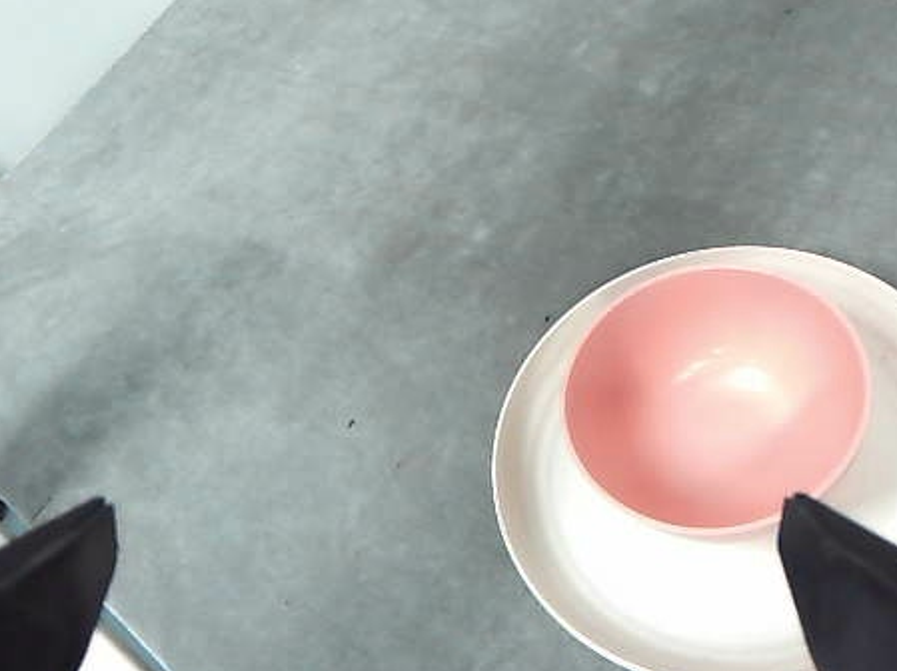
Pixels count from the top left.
- Sorting the image centre and the white plate at (696,612) by x descending, which comes first, the object or the centre?
- The object.
- After spinning the image half a turn, is the bowl at (718,390) on the right-hand side?
- No.
